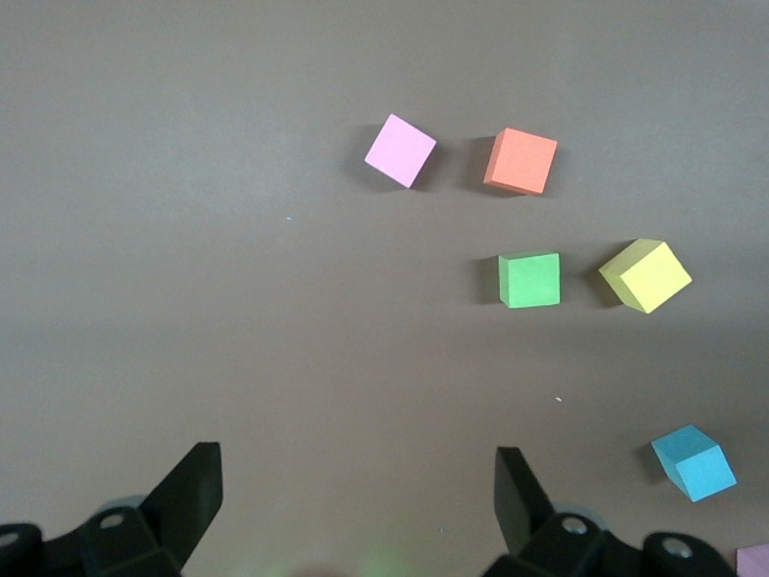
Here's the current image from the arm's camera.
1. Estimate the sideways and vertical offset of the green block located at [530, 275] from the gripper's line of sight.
17.6 cm to the right; 4.9 cm up
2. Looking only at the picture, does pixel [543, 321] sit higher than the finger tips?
yes
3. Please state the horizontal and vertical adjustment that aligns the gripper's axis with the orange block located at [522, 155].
15.9 cm to the right; 18.5 cm up
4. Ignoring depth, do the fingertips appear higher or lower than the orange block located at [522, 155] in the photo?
lower
